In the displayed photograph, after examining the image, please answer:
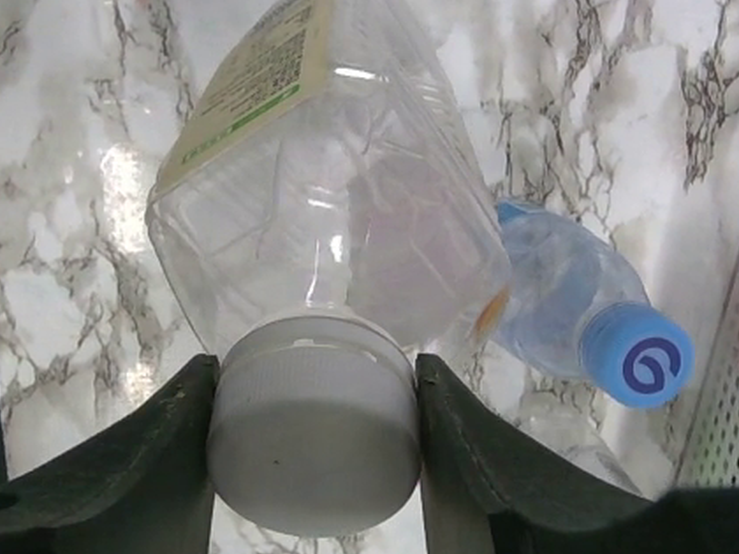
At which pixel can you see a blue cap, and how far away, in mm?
[637,356], 221 mm

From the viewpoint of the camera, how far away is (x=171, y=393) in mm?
117

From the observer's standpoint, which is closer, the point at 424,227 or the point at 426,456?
the point at 426,456

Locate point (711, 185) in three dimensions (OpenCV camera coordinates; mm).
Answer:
(186, -50, 379)

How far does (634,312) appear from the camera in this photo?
0.23m

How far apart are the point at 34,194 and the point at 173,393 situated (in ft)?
0.91

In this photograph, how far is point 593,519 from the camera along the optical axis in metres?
0.07

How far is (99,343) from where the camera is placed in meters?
0.38

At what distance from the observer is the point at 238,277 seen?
0.17 m

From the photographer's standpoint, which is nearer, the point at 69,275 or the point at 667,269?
the point at 69,275

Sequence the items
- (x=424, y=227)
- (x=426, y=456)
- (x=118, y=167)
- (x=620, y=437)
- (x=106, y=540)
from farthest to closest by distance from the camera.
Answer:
1. (x=620, y=437)
2. (x=118, y=167)
3. (x=424, y=227)
4. (x=426, y=456)
5. (x=106, y=540)

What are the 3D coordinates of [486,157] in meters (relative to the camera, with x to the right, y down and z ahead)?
(0.061, -0.062, 0.363)

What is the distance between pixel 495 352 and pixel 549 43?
0.560 ft

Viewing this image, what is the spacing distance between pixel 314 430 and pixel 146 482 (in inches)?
1.55

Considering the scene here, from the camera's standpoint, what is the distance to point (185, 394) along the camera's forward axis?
11.5cm

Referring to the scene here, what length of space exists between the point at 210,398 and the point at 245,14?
0.25m

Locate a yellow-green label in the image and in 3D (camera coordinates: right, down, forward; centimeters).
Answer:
[270, 67], at (-2.8, -5.8, 19.1)

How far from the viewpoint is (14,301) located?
0.37 metres

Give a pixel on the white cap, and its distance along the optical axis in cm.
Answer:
[312, 435], 12.2 cm

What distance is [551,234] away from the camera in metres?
0.29
